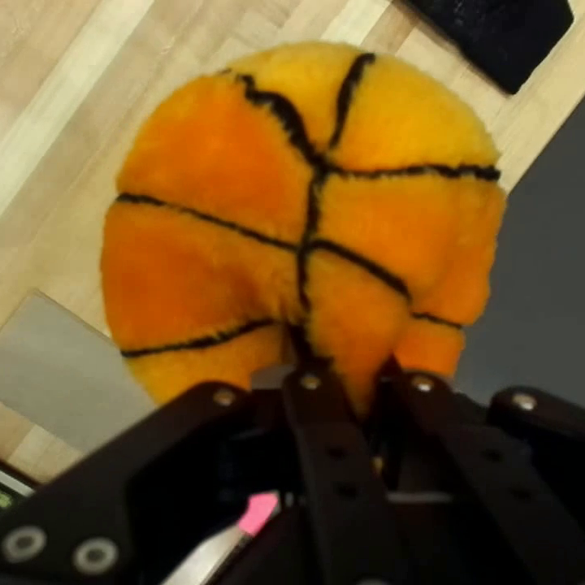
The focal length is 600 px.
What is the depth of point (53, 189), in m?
0.41
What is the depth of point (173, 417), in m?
0.11
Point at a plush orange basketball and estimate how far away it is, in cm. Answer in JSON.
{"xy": [307, 210], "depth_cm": 13.8}
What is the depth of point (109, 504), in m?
0.09
